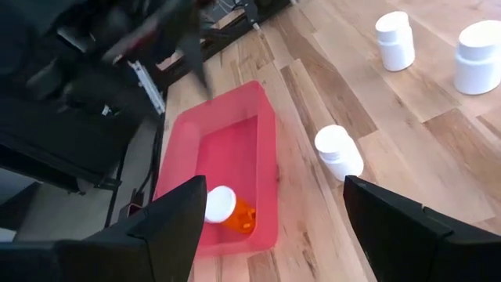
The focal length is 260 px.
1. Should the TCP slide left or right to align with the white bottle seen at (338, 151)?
right
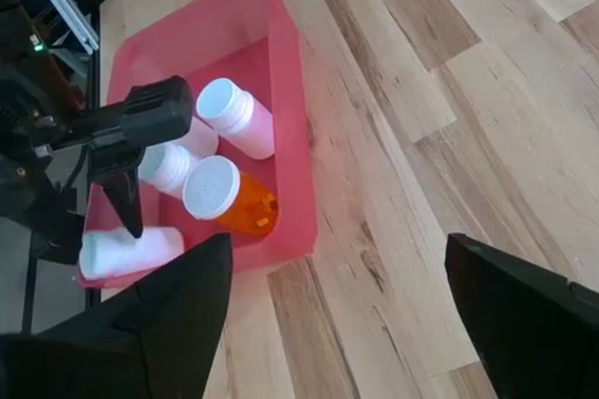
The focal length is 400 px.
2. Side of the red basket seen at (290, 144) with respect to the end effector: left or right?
left
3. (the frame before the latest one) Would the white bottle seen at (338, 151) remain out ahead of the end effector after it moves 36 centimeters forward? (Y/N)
N.
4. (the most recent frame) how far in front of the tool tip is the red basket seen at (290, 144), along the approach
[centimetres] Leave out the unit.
17.9
